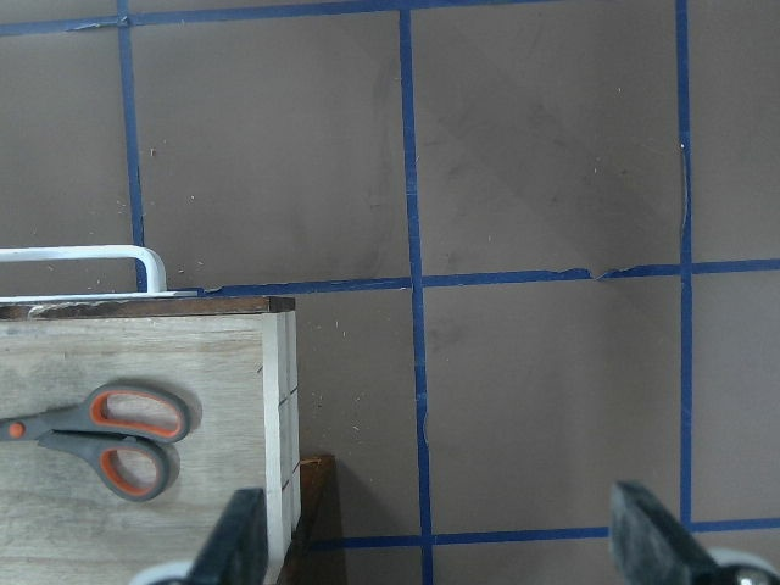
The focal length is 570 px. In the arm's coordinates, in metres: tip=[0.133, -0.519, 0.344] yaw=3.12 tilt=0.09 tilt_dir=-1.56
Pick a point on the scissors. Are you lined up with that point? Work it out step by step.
Scissors: at (110, 439)
Spot straight below the gripper: (411, 352)
Gap right in the picture ≈ -0.206 m
Gap up in the picture ≈ -0.038 m
Picture right, in the arm's axes = (cos(yaw), sin(yaw)) = (cos(3.12), sin(3.12)) = (-1.000, 0.022)
Picture up, in the arm's axes = (-sin(yaw), cos(yaw)) = (-0.022, -1.000)
Move = gap right × picture right + gap up × picture up = -0.206 × (-1.000, 0.022) + (-0.038) × (-0.022, -1.000) = (0.207, 0.033) m
Target = tip + move = (0.133, -0.519) + (0.207, 0.033) = (0.340, -0.486) m
Distance to move = √(0.207² + 0.033²) = 0.210 m
Lined up (within 0.02 m)? 0.210 ≥ 0.02, so no
